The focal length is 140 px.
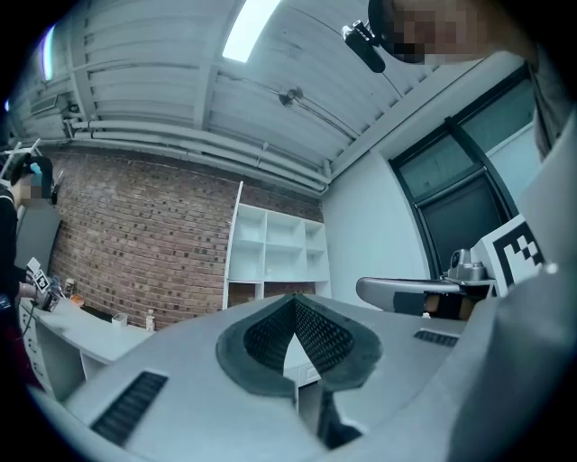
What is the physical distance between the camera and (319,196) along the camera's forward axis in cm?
208.4

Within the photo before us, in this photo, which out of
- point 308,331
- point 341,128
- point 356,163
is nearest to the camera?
point 308,331

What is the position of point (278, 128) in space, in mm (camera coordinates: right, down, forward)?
(-134, -1167, 1361)

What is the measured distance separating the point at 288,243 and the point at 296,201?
665mm

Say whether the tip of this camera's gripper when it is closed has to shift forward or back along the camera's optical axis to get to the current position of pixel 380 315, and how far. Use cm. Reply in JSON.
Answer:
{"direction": "back", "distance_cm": 4.5}

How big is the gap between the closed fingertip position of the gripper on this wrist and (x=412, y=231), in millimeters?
1286

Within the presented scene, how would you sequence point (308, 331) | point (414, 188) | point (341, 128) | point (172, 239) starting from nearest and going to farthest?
point (308, 331) → point (172, 239) → point (414, 188) → point (341, 128)

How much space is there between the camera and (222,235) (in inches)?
48.46

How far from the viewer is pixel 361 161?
58.11 inches

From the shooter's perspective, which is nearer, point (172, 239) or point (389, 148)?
point (172, 239)

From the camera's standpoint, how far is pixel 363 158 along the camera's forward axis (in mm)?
1456

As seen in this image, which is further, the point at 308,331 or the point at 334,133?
the point at 334,133

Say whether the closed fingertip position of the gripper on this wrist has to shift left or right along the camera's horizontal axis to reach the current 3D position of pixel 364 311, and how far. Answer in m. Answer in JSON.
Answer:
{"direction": "right", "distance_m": 0.039}

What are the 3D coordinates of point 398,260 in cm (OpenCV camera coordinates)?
(93.2, 26.5, 97.9)

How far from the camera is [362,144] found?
1.359 m

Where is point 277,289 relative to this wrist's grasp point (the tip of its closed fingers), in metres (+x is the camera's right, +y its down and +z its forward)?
(-0.133, 0.545, 1.189)

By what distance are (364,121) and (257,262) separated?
192.6 cm

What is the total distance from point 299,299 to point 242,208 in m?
1.166

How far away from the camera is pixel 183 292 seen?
0.898 m

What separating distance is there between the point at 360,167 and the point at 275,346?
6.165ft

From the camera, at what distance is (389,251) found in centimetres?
106.2

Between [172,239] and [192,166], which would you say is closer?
[172,239]

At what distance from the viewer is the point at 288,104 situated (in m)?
0.833

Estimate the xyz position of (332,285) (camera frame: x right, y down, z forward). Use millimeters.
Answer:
(527, 695, 1581)

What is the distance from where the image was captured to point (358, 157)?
1486 mm

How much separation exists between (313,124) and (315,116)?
8.9cm

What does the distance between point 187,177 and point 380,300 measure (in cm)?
174.8
